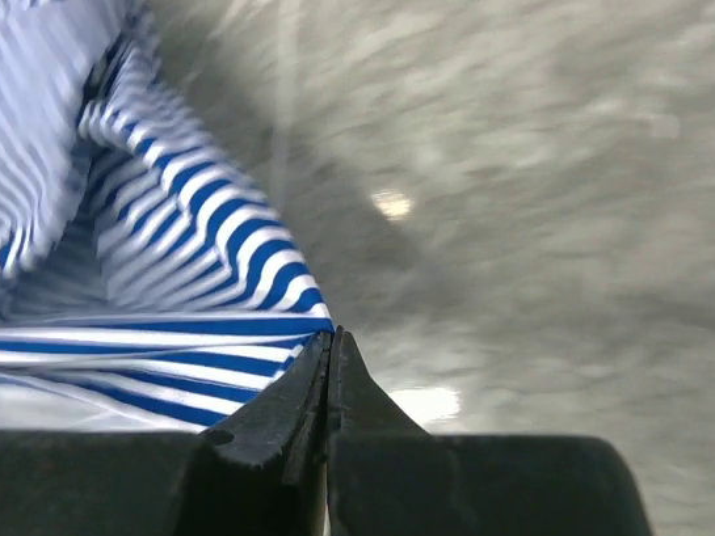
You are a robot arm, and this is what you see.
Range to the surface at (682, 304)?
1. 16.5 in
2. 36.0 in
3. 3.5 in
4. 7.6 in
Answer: 4.
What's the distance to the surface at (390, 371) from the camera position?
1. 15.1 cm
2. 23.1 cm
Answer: 2.
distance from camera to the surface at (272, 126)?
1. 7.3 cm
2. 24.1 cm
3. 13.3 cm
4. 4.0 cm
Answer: 2.
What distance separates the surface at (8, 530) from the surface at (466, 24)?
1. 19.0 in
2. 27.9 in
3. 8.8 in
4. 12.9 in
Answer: 3.
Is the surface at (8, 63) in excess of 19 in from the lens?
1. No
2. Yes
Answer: 1.
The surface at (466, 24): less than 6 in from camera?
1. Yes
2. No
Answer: 2.
